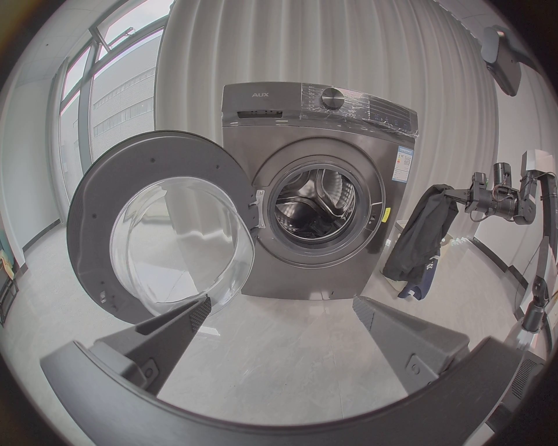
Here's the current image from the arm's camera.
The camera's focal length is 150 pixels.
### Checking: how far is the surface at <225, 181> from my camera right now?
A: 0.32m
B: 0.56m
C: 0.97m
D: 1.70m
A

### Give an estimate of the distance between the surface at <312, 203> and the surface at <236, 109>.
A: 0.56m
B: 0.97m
A

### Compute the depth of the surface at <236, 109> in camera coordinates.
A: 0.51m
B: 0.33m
B

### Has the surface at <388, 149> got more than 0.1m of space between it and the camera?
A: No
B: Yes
B

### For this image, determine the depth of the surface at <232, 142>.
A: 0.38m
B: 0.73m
A

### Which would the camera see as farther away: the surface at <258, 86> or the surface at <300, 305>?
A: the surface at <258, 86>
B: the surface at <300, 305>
B

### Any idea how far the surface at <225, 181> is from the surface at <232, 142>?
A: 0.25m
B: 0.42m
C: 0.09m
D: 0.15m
D

